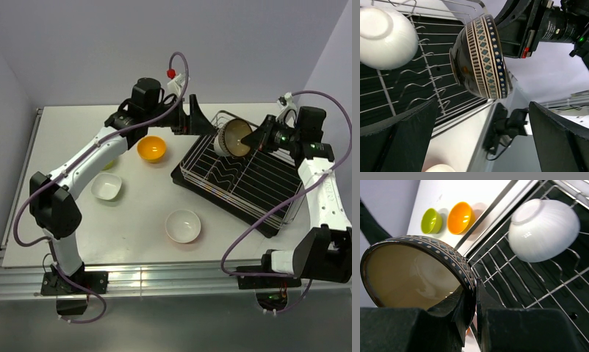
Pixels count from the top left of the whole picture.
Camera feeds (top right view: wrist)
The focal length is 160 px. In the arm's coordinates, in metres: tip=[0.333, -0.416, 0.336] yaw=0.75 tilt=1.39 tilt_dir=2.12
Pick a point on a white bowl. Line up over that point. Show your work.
White bowl: pixel (386, 37)
Where the gripper would land: (391, 129)
Gap right in the image ≈ -0.068 m
Gap up in the image ≈ 0.132 m
Image right, in the arm's axes = (cos(yaw), sin(yaw)) = (cos(0.75), sin(0.75)) = (0.732, 0.682)
Image up, in the arm's axes = (-sin(yaw), cos(yaw)) = (-0.682, 0.732)
Move = gap right × image right + gap up × image up = -0.068 × (0.732, 0.682) + 0.132 × (-0.682, 0.732) = (-0.140, 0.050) m
Target = tip + move = (0.333, -0.416) + (-0.140, 0.050) = (0.193, -0.366) m
Length of the move = √((-0.140)² + 0.050²) = 0.149 m
Lined up already (within 0.02 m)? 0.149 ≥ 0.02, so no
